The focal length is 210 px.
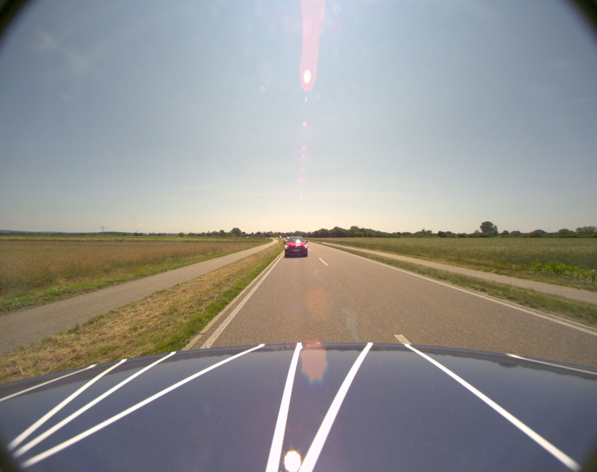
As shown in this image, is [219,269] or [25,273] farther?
[219,269]

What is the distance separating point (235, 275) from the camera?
890 cm

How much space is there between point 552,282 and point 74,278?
2136 centimetres

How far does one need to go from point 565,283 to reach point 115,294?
18.7m

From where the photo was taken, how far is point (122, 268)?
12058 millimetres

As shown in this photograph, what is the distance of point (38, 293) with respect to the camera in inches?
301

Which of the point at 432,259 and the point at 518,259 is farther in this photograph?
the point at 432,259

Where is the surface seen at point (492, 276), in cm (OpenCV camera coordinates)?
(1024, 200, 1112)

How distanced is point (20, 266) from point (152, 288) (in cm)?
475

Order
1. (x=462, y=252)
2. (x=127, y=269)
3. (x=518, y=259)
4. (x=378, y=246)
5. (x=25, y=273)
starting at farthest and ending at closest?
(x=378, y=246) > (x=462, y=252) > (x=518, y=259) > (x=127, y=269) > (x=25, y=273)

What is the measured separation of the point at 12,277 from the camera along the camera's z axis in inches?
272

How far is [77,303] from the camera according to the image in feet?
22.3

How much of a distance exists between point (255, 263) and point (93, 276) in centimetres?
764

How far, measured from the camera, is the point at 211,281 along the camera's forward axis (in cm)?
888

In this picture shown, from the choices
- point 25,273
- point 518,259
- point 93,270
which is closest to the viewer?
point 25,273

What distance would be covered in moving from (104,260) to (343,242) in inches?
1746

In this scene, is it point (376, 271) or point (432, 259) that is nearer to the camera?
point (376, 271)

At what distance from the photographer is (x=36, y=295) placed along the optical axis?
6.98 m

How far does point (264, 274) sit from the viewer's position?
976 cm

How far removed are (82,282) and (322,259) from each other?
12334 millimetres

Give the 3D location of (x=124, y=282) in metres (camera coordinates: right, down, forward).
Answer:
(-7.87, 1.97, 9.40)

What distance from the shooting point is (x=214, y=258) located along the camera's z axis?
63.1 ft

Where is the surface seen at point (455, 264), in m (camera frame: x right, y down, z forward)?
(11.27, 1.85, 15.12)
